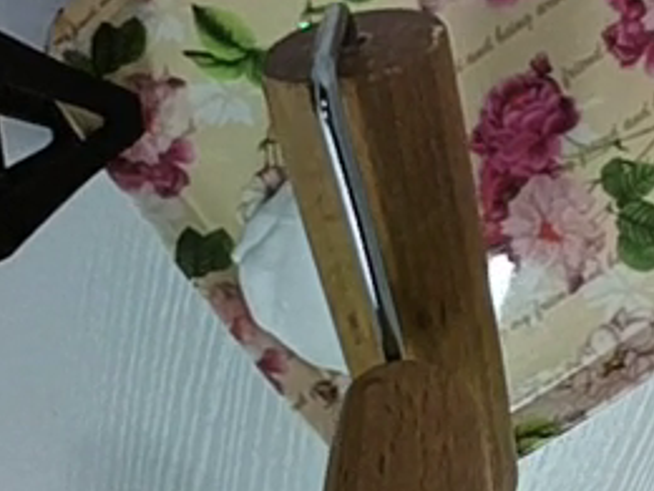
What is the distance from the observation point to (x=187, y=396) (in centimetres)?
32.0

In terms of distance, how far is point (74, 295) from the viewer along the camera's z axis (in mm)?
323

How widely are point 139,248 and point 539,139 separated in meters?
0.146

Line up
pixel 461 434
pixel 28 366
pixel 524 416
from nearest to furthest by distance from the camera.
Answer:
pixel 461 434 → pixel 524 416 → pixel 28 366

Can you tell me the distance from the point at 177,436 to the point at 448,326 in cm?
21.2

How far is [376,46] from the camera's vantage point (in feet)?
0.417

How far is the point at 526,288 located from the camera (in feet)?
0.896

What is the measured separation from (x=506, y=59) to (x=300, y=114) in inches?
6.02

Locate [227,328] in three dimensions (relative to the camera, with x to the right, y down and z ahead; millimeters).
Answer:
(-36, 29, 308)

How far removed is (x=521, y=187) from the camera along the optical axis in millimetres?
266

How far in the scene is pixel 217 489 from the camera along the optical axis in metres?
0.327

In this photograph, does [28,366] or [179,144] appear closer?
[179,144]

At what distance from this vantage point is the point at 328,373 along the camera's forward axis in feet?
0.984

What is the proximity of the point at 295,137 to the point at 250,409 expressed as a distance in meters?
0.205

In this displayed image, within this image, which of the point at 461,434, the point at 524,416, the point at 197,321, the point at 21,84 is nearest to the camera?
the point at 461,434

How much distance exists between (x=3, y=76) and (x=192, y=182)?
0.083m

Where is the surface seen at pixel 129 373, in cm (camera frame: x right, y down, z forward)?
(-7.6, 4.8, 32.5)

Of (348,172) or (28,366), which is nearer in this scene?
(348,172)

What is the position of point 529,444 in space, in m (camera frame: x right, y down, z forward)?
(0.069, 0.067, 0.284)

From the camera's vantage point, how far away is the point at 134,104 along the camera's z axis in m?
0.285

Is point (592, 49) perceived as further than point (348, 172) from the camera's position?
Yes

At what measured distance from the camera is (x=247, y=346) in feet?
1.000

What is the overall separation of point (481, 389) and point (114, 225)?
19.8 cm
